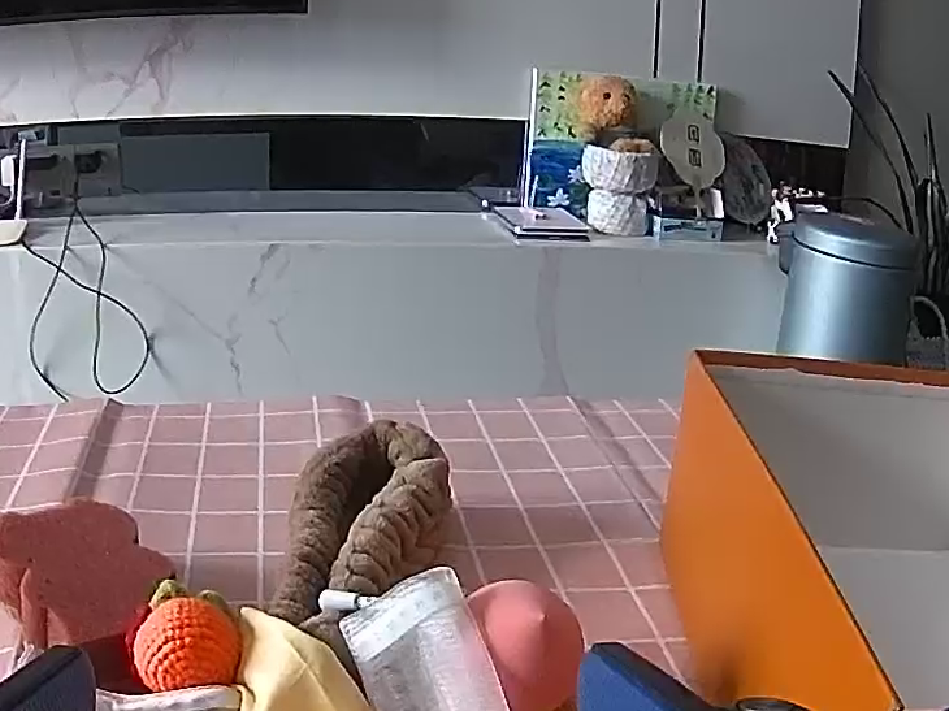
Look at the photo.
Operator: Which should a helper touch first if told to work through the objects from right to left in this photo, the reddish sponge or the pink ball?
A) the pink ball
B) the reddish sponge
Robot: A) the pink ball
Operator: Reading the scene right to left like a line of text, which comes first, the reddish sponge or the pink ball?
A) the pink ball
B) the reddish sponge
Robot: A) the pink ball
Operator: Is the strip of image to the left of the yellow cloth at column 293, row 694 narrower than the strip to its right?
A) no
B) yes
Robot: B) yes
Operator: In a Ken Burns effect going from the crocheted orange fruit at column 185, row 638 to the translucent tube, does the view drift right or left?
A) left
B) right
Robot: B) right
